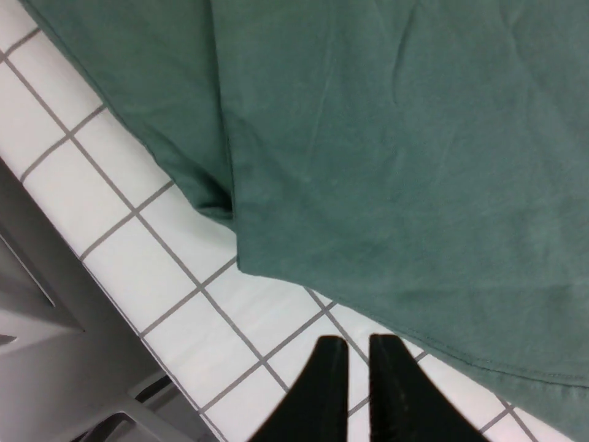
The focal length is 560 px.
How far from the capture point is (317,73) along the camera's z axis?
26.8 centimetres

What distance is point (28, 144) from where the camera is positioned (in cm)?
28.2

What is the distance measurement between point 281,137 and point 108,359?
32.6 cm

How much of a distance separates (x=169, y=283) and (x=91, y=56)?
11.5 cm

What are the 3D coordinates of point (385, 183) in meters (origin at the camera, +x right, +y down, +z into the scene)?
(0.044, -0.018, 0.267)

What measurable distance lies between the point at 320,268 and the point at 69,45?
0.16 meters

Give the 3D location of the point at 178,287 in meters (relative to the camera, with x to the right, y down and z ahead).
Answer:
(-0.057, 0.033, 0.280)

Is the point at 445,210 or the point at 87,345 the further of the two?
the point at 87,345

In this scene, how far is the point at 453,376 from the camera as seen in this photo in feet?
0.89

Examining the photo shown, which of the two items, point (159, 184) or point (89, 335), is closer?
point (159, 184)

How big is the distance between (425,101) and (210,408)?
184 millimetres

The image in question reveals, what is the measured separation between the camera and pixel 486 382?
10.51 inches

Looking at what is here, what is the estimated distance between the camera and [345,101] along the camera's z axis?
267 millimetres

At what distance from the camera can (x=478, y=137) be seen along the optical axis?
263 mm

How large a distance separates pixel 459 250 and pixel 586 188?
0.223 ft

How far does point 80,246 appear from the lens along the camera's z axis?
28.2cm

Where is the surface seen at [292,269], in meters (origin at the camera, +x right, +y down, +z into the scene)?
(-0.001, 0.023, 0.270)

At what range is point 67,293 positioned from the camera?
50.3 centimetres

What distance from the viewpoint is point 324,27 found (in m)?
0.27

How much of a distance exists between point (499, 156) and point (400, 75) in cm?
6.2

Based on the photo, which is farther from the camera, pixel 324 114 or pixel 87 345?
pixel 87 345
